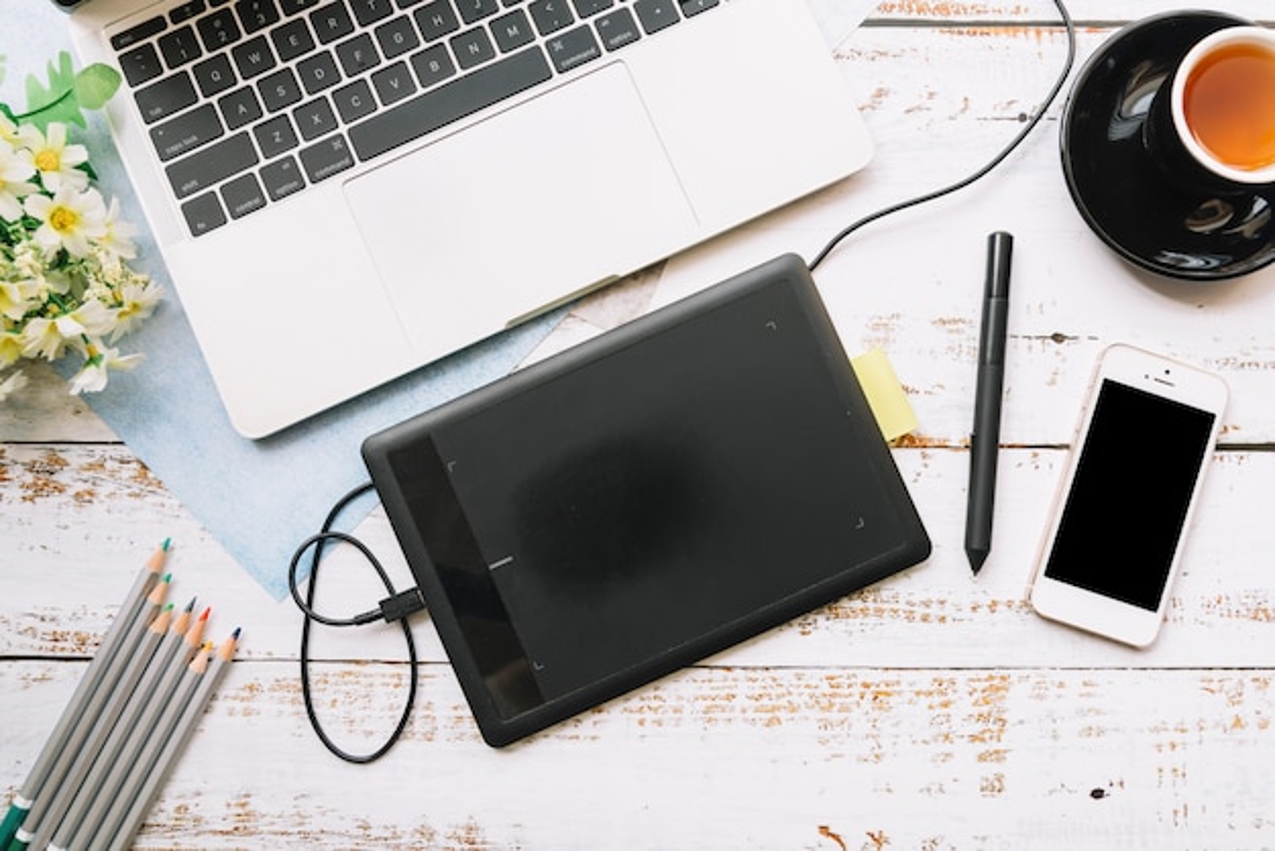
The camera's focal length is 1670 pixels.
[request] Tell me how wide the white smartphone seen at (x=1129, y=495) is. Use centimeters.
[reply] To fit around the white smartphone seen at (x=1129, y=495), the fingers should spread 5.6 centimeters.
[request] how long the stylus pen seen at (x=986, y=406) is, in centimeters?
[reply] Along its longest axis, the stylus pen seen at (x=986, y=406) measures 14.6 centimeters.
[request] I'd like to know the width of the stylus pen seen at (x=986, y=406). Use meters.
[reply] The width across the stylus pen seen at (x=986, y=406) works out to 0.011 meters.
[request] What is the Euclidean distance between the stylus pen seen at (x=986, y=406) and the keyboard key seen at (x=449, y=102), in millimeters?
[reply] Straight-line distance, the stylus pen seen at (x=986, y=406) to the keyboard key seen at (x=449, y=102): 263 millimeters.
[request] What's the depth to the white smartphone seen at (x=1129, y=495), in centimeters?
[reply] The white smartphone seen at (x=1129, y=495) sits 71.4 centimeters from the camera.
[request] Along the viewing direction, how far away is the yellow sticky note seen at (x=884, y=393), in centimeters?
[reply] The yellow sticky note seen at (x=884, y=393) lies at roughly 71.9 centimeters from the camera.
